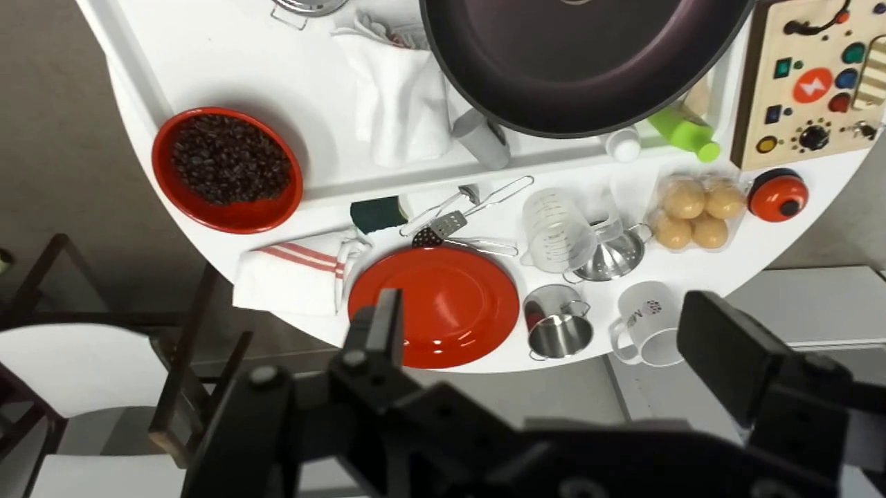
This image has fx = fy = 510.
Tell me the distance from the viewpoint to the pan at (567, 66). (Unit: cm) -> 55.7 centimetres
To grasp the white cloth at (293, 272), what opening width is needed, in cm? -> 11.1 centimetres
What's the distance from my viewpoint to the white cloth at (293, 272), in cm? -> 69.6 centimetres
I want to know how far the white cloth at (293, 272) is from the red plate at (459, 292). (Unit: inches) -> 9.3 inches
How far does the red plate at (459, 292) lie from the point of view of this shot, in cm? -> 74.5 centimetres
